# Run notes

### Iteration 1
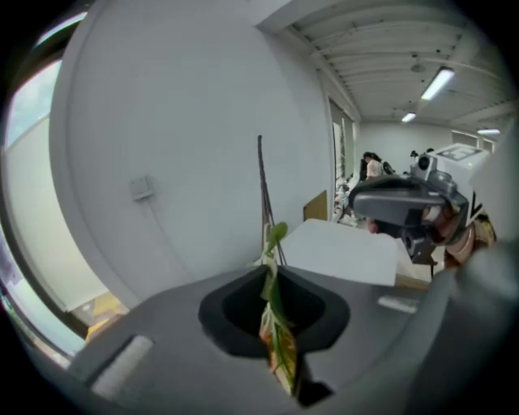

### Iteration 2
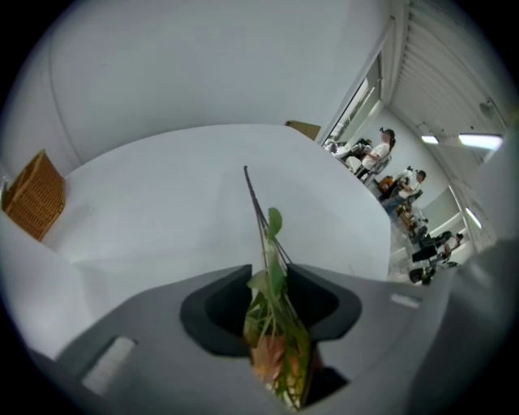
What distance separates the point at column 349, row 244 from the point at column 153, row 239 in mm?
336 millimetres.
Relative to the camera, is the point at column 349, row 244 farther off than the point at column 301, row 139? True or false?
False.
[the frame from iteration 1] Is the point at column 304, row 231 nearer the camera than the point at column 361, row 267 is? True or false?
False.
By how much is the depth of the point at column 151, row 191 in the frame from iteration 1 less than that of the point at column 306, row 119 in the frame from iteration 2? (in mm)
463 millimetres.
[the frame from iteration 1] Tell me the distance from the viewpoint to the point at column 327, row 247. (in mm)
583 millimetres.
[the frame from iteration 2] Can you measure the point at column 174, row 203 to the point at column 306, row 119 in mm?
1101 millimetres.
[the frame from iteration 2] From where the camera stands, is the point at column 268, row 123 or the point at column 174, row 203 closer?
The point at column 174, row 203.
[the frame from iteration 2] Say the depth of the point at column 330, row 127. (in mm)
1269 millimetres.
